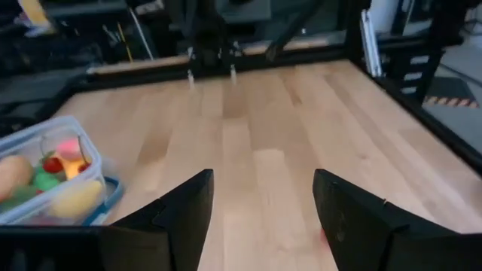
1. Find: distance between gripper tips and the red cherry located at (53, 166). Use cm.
approx 34.0cm
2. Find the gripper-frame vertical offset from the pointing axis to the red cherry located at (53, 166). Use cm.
down 9.1cm
